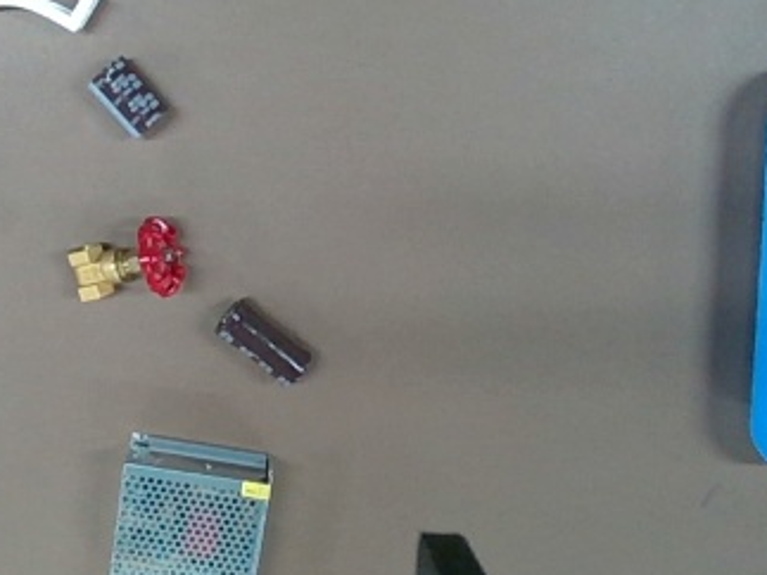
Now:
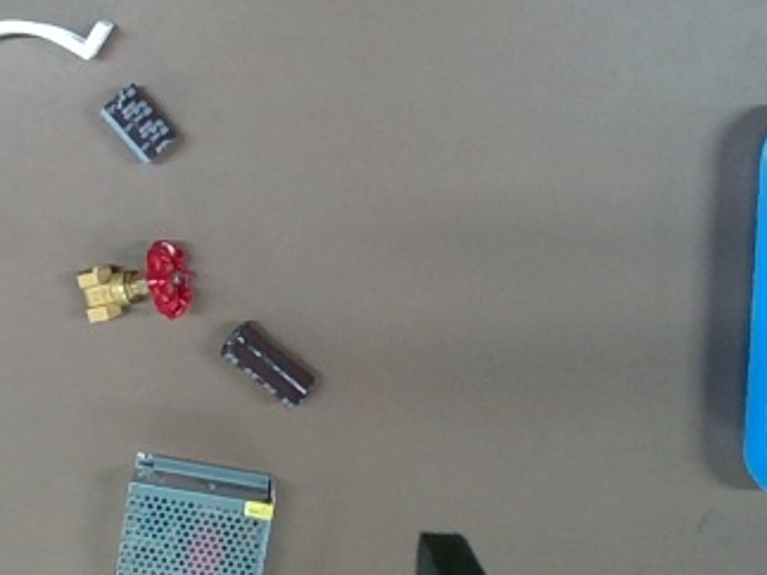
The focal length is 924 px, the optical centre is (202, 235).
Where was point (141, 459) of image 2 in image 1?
[136, 440]
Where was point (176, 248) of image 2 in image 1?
[169, 224]
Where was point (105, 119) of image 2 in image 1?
[94, 93]
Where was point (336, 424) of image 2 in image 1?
[333, 402]
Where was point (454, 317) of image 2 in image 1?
[454, 292]
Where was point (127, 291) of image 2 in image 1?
[118, 269]
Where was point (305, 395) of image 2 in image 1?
[302, 373]
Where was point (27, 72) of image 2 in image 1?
[13, 45]
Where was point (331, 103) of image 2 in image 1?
[326, 74]
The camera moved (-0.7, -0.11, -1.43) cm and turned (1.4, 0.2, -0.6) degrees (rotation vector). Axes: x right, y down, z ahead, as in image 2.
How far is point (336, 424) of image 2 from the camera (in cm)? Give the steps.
Match in image 1: (333, 402)
Lens distortion: small
With the camera's turn undone = (333, 402) rotated by (-1.4, -0.2, 0.6) degrees = (328, 427)
Parallax in x = 328 − 336 = -8 px, too small to triangulate
Depth ≈ 64.7 cm
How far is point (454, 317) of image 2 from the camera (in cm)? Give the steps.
Match in image 1: (454, 292)
Lens distortion: small
With the camera's turn undone = (454, 292) rotated by (-1.4, -0.2, 0.6) degrees = (450, 317)
Parallax in x = 450 − 454 = -4 px, too small to triangulate
Depth ≈ 63.3 cm
